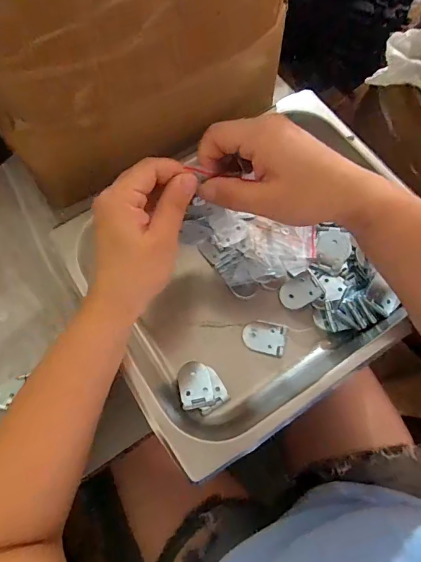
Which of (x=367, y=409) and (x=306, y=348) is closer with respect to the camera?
(x=306, y=348)

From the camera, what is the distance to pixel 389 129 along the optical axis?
1.736ft

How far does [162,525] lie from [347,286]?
0.373 metres

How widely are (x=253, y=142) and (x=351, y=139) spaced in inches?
7.37

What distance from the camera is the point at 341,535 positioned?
11.73 inches

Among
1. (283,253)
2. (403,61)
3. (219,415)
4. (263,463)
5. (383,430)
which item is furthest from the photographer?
(263,463)

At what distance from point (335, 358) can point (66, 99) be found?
347 millimetres

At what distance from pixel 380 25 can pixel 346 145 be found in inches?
10.23

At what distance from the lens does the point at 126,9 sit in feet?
0.894

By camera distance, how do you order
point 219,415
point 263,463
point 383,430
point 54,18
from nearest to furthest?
point 54,18 → point 219,415 → point 383,430 → point 263,463

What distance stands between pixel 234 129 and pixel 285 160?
0.041 meters

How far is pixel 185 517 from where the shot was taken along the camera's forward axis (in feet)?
1.556

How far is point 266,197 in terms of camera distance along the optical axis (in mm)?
272

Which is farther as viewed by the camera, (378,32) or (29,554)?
(378,32)

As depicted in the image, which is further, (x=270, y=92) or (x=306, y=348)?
(x=270, y=92)

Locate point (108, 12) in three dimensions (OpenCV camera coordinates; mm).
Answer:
(-72, -189, 265)

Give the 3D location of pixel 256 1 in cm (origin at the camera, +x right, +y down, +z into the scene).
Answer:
(4.0, -24.7, 33.8)

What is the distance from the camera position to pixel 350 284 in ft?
1.306

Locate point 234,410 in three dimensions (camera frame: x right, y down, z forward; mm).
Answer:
(23, 122, 355)

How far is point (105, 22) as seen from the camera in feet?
0.883

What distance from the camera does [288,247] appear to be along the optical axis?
0.405 metres

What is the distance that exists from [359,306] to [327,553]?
209 mm

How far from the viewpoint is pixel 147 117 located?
1.360 ft
